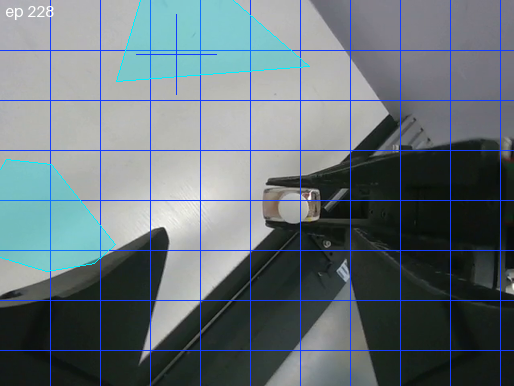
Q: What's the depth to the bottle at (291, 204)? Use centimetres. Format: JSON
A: {"value_cm": 19.3}
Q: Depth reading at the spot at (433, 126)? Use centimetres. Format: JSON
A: {"value_cm": 70.2}
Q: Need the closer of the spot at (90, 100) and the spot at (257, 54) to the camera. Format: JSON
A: {"value": "spot at (90, 100)"}
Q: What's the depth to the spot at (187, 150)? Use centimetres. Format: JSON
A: {"value_cm": 50.3}
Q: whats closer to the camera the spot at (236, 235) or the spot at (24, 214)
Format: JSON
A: {"value": "spot at (24, 214)"}
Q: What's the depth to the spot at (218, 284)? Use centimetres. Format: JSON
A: {"value_cm": 49.1}
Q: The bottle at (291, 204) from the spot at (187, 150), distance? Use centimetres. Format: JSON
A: {"value_cm": 34.7}
